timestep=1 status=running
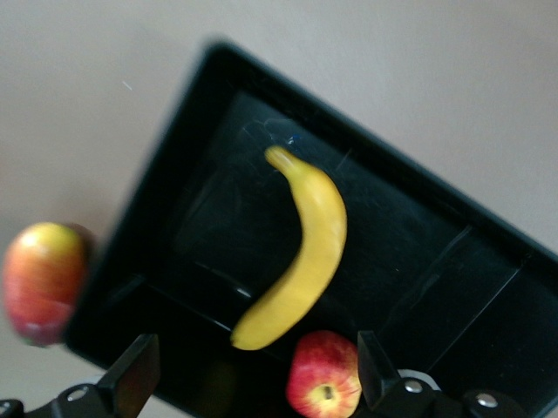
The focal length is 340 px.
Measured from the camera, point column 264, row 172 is 30.2 centimetres away.
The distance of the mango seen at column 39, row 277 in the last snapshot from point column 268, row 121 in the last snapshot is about 23.8 centimetres.
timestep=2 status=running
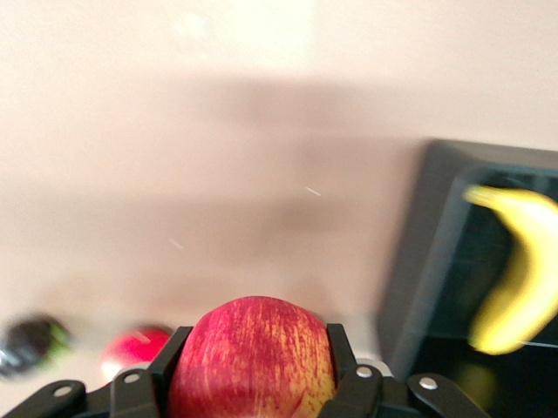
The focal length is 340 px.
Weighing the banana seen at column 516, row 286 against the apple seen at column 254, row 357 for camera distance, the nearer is the apple.
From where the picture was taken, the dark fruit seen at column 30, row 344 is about 35.3 centimetres away.
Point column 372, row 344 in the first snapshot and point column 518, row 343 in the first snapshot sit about 22.8 centimetres from each other.
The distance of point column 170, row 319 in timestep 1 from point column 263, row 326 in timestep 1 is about 9.0 centimetres.
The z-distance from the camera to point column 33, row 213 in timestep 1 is 32.8 centimetres.
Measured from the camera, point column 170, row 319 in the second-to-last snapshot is 31.8 centimetres away.
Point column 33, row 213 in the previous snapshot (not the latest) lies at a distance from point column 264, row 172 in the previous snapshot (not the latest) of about 23.2 centimetres.
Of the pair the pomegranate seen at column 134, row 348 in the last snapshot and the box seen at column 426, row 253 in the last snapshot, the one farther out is the pomegranate.
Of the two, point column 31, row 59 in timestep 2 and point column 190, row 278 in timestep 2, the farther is point column 190, row 278 in timestep 2.
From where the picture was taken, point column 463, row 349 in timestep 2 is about 36.9 centimetres away.
